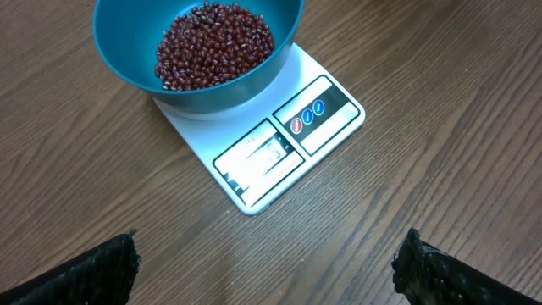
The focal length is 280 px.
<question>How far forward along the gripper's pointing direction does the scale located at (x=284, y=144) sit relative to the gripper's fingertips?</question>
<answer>About 163 millimetres, forward only.</answer>
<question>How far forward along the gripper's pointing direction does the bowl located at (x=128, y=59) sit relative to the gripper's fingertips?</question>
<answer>About 174 millimetres, forward only.</answer>
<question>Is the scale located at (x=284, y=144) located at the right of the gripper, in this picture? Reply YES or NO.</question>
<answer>YES.</answer>
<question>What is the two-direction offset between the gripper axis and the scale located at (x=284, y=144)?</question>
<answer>Move 12 millimetres to the right and 33 millimetres down.</answer>
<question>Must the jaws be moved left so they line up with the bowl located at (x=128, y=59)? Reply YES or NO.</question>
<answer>YES.</answer>
